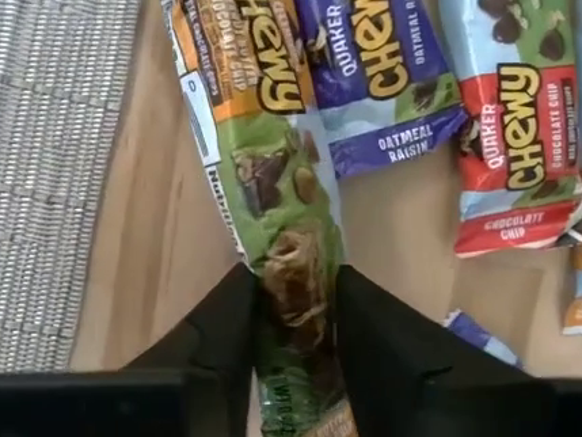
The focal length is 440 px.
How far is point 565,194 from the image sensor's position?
12.5 centimetres

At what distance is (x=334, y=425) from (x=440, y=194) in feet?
0.21

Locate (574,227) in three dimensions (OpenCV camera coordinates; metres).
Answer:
(0.080, 0.002, 0.129)

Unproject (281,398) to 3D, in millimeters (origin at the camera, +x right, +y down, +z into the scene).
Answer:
(-2, 37, 91)

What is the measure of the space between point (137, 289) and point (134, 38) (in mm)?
57

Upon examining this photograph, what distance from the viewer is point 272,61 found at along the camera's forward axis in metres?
0.09

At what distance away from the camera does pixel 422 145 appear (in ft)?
0.38

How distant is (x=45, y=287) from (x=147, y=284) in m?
0.02

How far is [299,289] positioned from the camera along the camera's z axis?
0.09 metres

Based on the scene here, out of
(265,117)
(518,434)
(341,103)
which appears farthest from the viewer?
(341,103)

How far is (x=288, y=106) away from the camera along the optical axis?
90 millimetres

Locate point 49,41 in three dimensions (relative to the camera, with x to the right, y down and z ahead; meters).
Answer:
(-0.052, -0.038, 0.091)

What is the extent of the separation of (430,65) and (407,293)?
0.06 m

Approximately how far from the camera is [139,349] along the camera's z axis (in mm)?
100

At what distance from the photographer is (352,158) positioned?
11.0cm

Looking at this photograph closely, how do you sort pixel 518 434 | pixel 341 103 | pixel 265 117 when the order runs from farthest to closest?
pixel 341 103
pixel 265 117
pixel 518 434

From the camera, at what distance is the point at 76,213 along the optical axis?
0.310 feet

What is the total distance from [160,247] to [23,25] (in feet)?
0.18

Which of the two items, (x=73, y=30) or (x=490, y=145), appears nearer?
(x=73, y=30)

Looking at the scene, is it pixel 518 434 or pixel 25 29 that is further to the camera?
pixel 25 29

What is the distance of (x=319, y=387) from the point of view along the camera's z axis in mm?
92

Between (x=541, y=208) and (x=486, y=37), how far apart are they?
4.9 centimetres

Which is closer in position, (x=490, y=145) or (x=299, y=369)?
(x=299, y=369)
